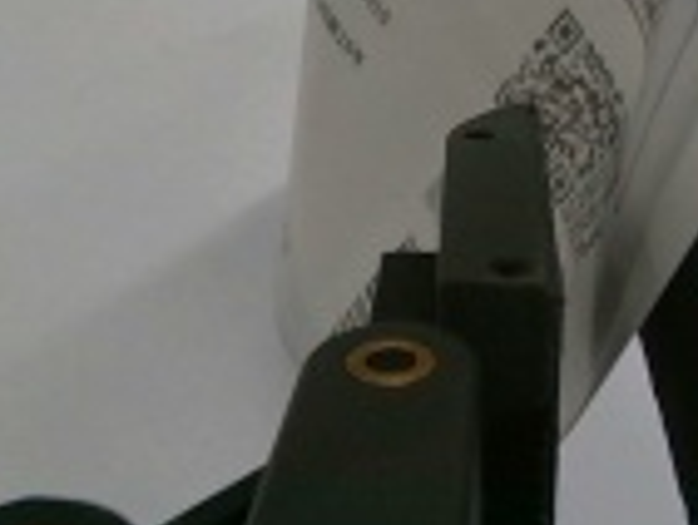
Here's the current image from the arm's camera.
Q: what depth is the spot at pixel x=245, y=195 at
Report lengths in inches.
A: Roughly 7.0in.
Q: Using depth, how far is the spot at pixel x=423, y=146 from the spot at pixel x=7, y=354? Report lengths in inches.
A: Roughly 2.8in.
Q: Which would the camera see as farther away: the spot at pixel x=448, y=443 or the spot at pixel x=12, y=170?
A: The spot at pixel x=12, y=170.
